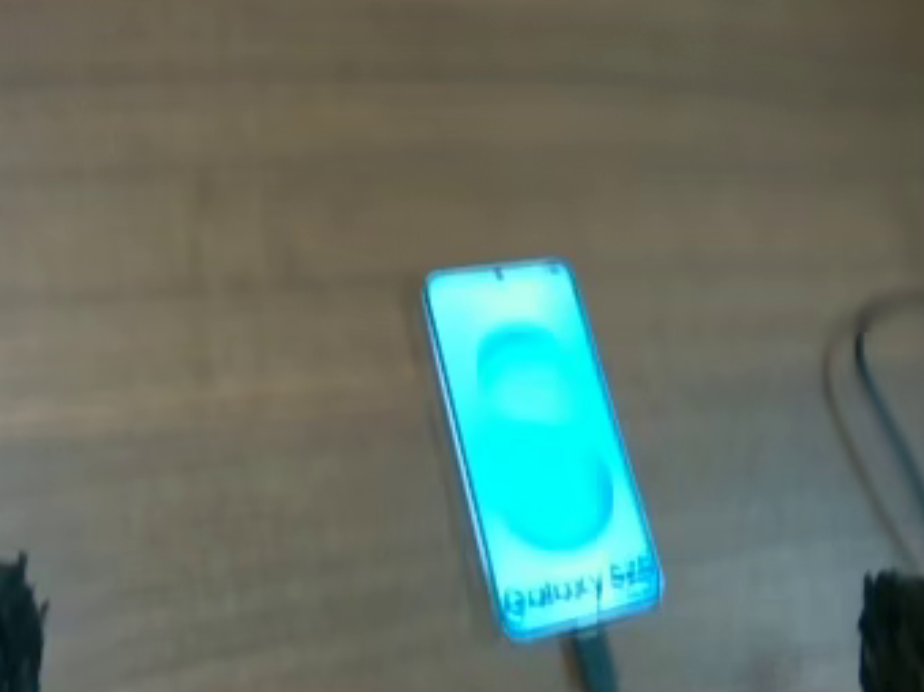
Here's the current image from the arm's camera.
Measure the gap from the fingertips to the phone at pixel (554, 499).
25.9 cm

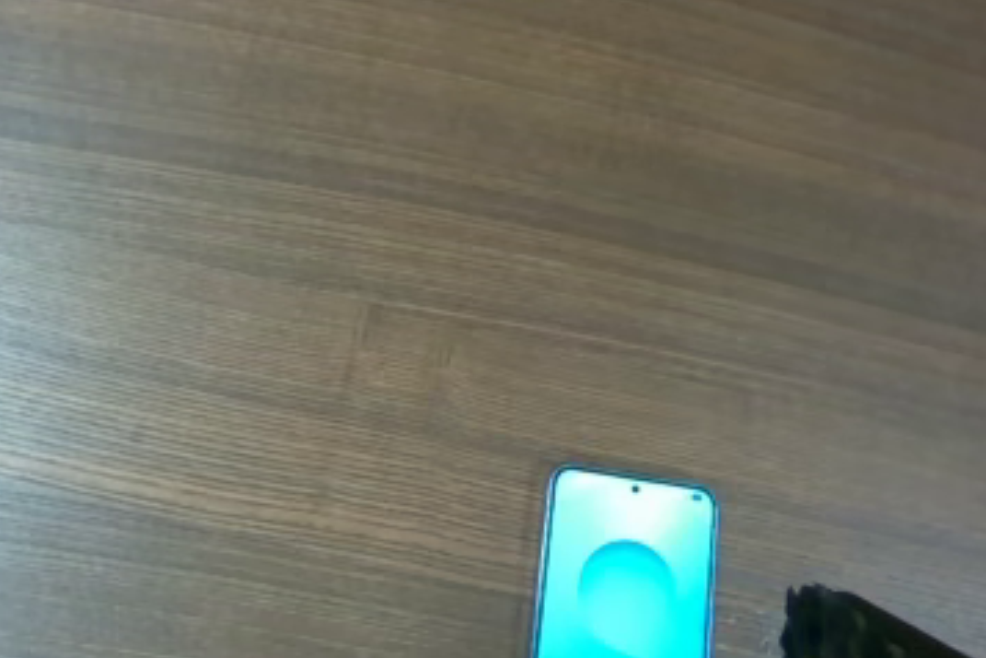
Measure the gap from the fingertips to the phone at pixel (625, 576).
28.5 cm

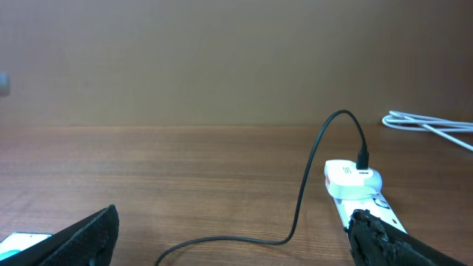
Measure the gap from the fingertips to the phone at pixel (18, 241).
37.7 cm

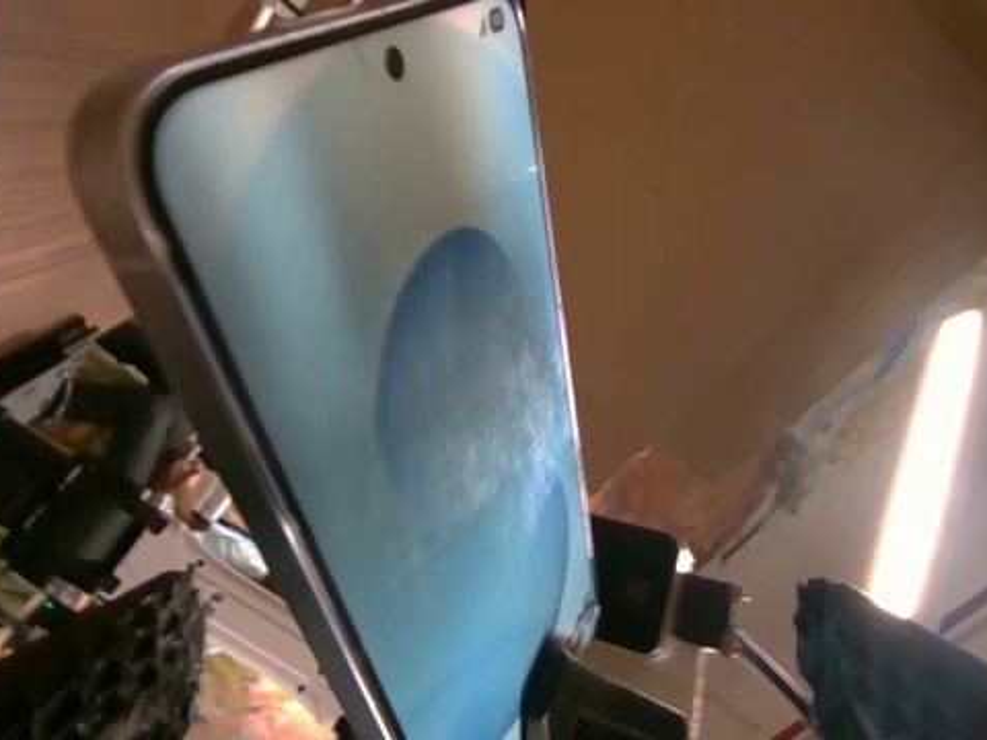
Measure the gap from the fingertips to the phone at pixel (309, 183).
6.3 cm

